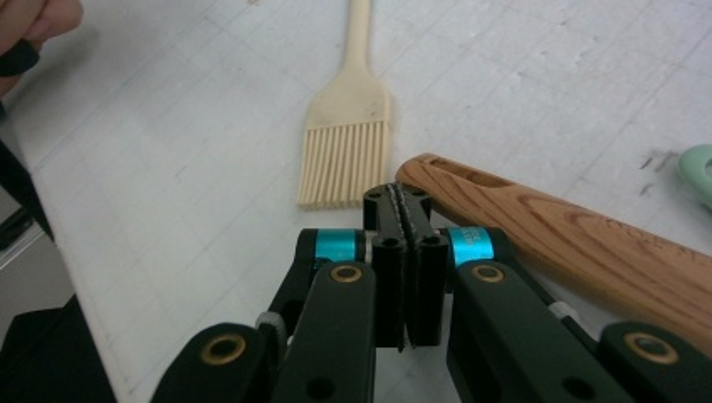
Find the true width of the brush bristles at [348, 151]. 29 mm
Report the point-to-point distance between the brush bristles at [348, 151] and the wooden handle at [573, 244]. 69 mm
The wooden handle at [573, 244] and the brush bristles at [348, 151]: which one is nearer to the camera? the wooden handle
